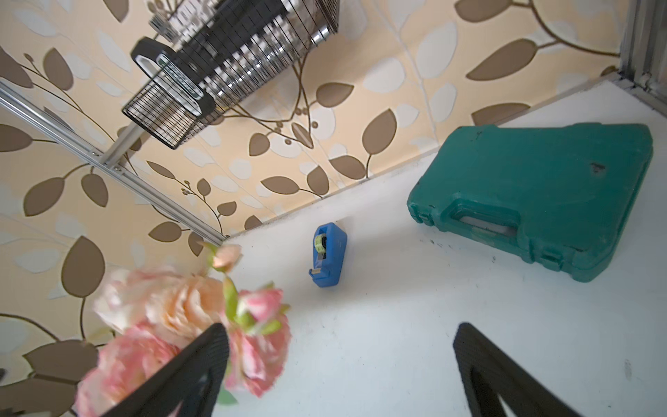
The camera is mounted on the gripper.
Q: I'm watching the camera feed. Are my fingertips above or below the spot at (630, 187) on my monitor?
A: below
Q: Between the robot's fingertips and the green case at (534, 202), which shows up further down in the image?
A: the robot's fingertips
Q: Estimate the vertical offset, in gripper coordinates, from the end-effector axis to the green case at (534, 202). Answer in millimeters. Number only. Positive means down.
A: 37
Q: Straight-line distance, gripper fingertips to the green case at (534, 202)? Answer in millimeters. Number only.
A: 309
